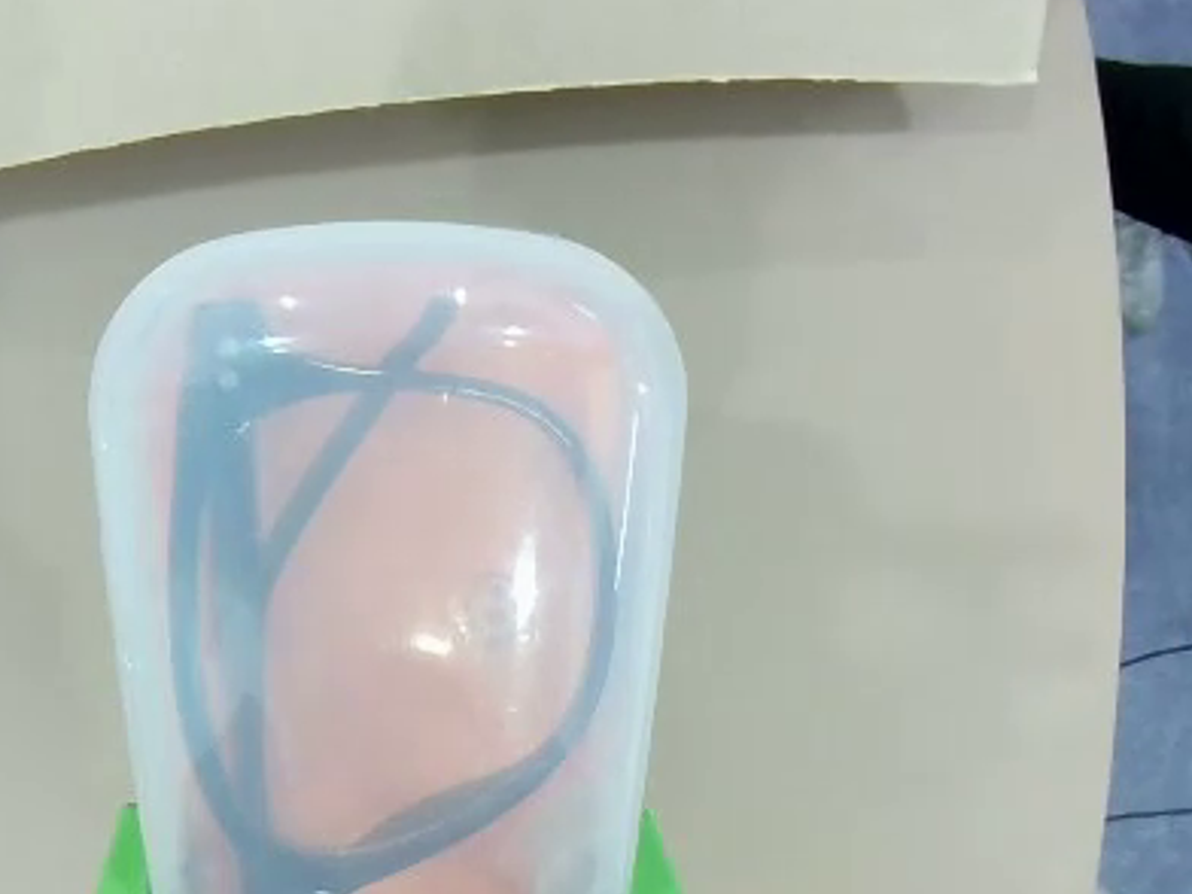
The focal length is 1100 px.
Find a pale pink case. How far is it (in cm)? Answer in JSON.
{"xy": [384, 600], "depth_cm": 10.7}
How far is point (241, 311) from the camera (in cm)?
10.1
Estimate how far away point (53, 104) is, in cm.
22.4
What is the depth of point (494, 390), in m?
0.103
